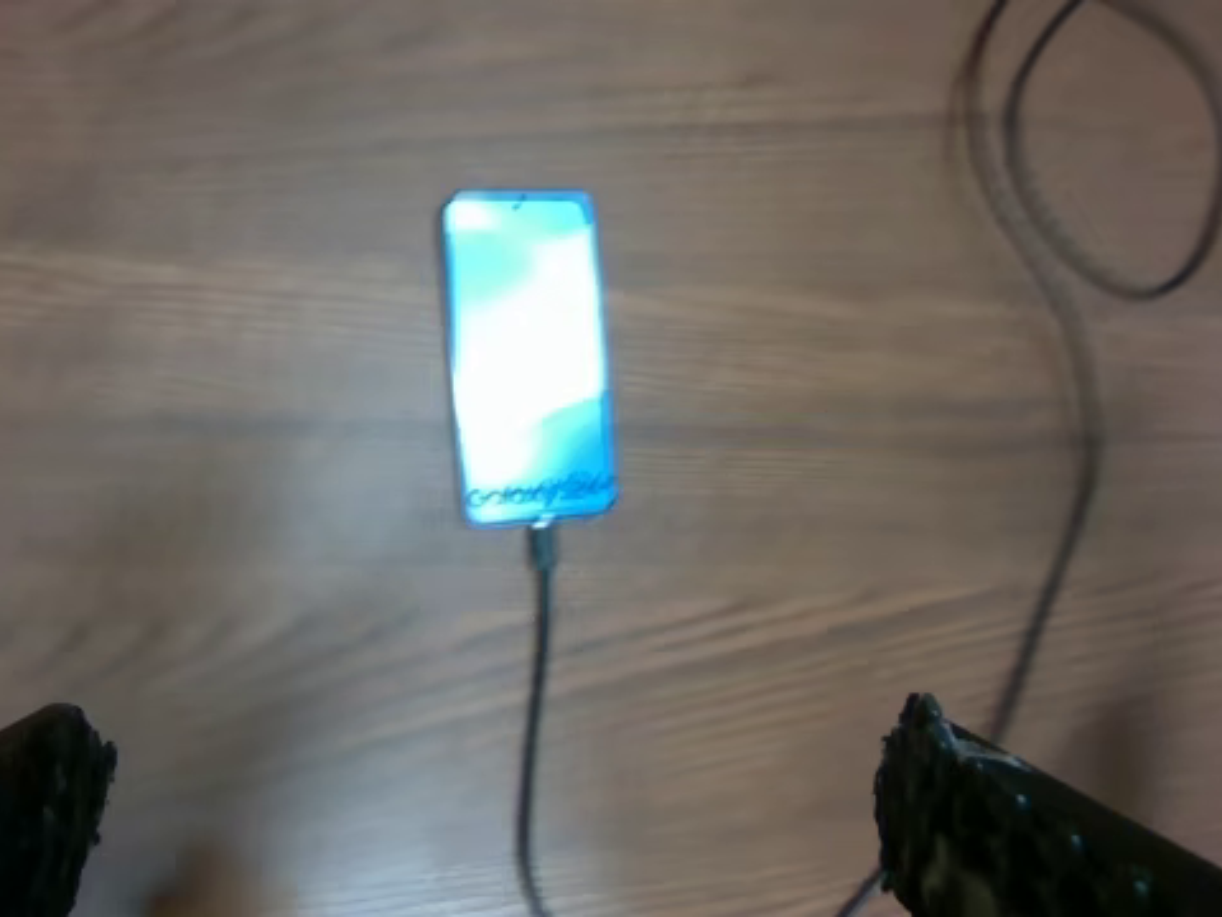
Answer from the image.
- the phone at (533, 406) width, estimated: 0.077 m
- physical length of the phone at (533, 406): 0.160 m
